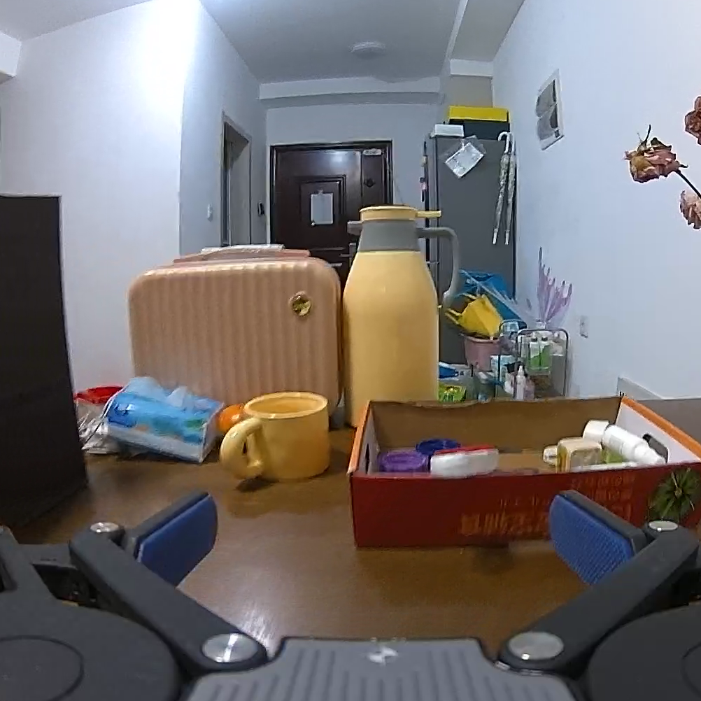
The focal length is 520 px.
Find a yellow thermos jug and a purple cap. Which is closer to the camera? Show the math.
Yellow thermos jug: at (388, 293), depth ~ 70.4 cm
Purple cap: at (388, 457), depth ~ 57.9 cm
Comparison: 57.9 < 70.4
Closer: purple cap
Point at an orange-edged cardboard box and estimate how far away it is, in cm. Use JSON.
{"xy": [396, 511], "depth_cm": 41.3}
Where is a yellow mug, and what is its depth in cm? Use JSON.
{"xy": [280, 442], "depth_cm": 55.5}
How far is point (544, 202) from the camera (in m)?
2.571
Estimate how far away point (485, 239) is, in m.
3.220
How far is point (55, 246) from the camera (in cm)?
46.8
